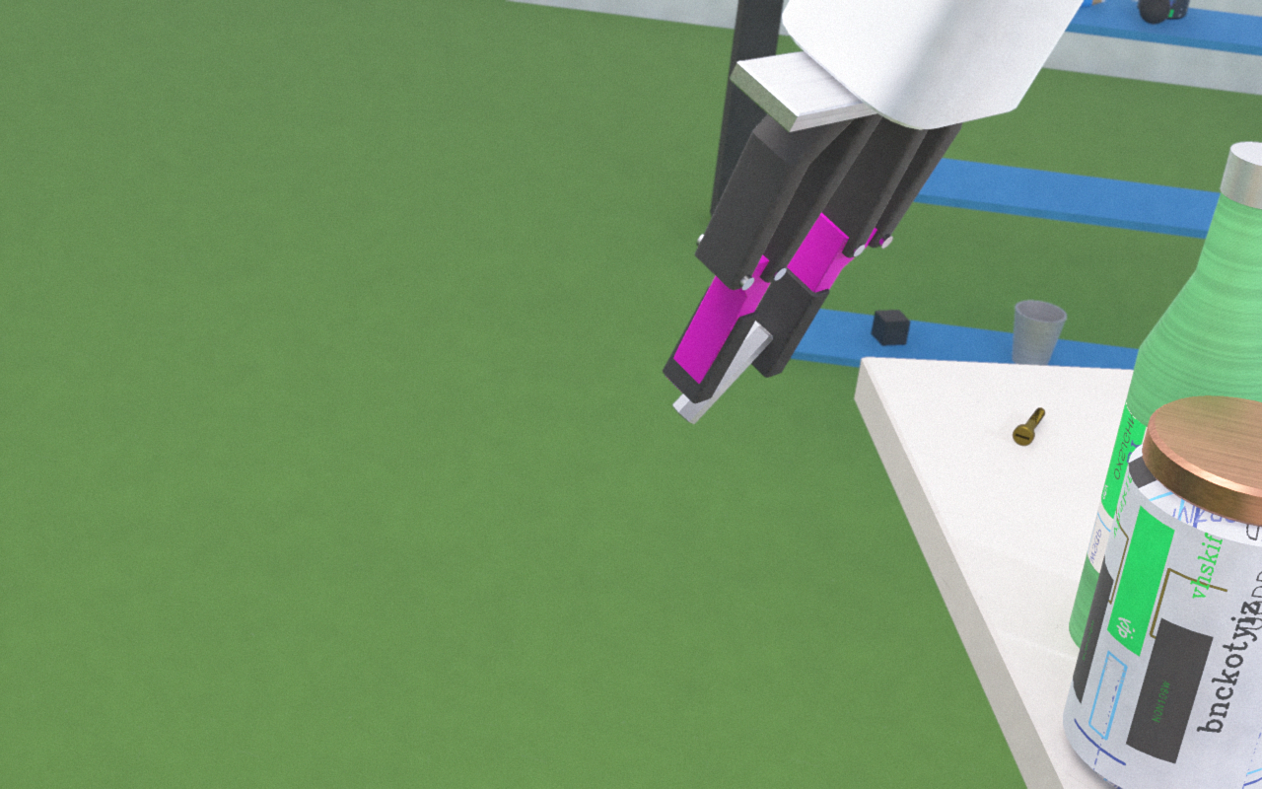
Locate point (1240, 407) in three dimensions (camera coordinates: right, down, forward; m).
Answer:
(0.237, 0.005, 0.733)

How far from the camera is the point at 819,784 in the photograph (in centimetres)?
183.4

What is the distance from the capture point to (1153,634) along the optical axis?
711mm

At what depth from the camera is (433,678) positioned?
192.0cm

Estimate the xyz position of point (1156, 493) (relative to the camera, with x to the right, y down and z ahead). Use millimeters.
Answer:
(195, 37, 701)

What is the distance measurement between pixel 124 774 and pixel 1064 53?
2.927 m

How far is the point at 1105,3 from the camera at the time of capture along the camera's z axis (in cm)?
253.3

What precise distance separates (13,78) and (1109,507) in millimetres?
2917

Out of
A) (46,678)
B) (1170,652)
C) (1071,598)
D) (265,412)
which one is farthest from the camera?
(265,412)

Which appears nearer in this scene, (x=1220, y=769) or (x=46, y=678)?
(x=1220, y=769)

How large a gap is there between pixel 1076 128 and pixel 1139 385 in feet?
10.077

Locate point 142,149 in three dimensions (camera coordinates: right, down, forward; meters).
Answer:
(-0.805, -0.404, 3.113)

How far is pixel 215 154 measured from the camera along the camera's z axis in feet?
10.262

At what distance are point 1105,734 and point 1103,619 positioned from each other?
0.150 ft

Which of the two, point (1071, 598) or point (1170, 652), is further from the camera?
point (1071, 598)

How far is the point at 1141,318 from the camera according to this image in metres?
2.931

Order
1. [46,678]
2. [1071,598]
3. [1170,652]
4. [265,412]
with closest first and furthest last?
[1170,652]
[1071,598]
[46,678]
[265,412]

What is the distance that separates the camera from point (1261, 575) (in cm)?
68.4

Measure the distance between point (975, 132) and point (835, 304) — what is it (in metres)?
0.944

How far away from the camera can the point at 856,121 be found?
0.514 m

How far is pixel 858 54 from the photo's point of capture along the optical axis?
49.2 cm

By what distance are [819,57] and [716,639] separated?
5.166 feet

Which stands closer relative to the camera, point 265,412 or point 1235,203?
point 1235,203
